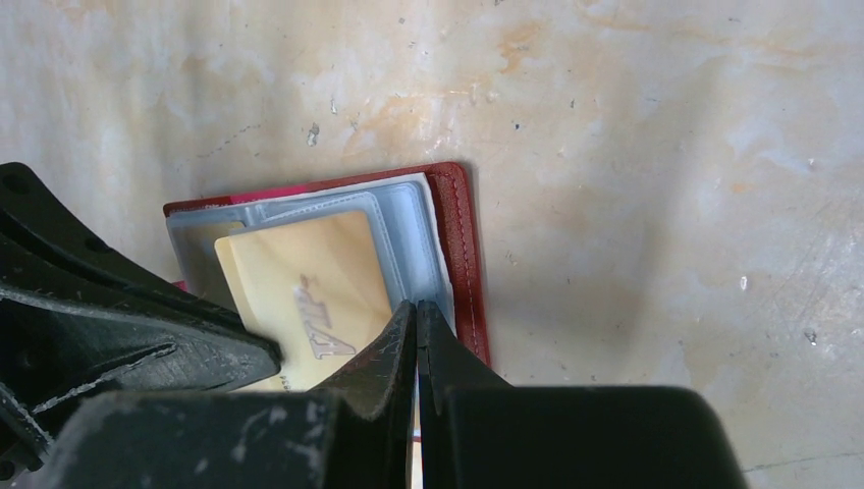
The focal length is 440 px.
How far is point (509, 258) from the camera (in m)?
0.14
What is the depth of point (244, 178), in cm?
19.7
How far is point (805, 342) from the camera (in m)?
0.10
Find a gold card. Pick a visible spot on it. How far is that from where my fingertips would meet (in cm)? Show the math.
Where the fingertips would meet: at (420, 308), depth: about 14.9 cm
Gold card: at (301, 269), depth: about 14.9 cm
Forward = object depth - fingertip depth = 14.9 - 14.9 = 0.0 cm
Right of the fingertips: about -4.0 cm
Down from the fingertips: about -1.3 cm
Total distance = sqrt(forward^2 + right^2 + down^2) = sqrt(0.0^2 + (-4.0)^2 + (-1.3)^2) = 4.2 cm
